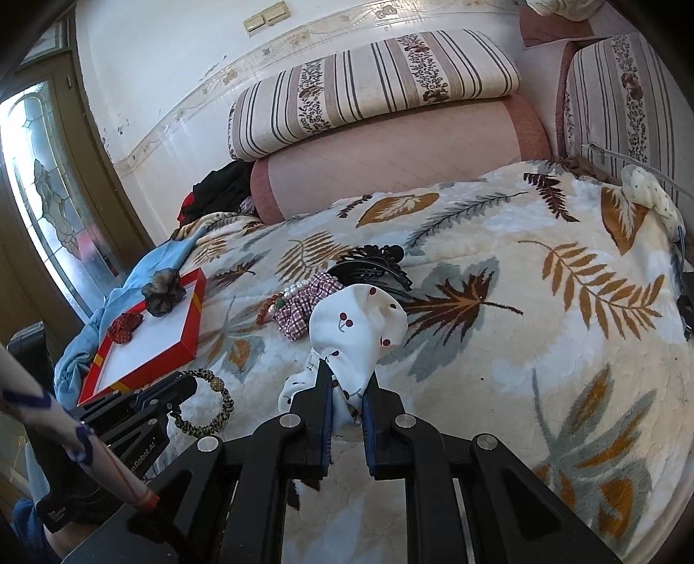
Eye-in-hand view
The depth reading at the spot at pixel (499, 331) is 18.6 cm.
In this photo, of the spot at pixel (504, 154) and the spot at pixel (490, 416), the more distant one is the spot at pixel (504, 154).
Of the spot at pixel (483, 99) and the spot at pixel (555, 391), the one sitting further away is the spot at pixel (483, 99).
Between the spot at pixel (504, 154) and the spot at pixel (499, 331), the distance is 49.4 cm.
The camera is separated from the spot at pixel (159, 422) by 12.9 cm.
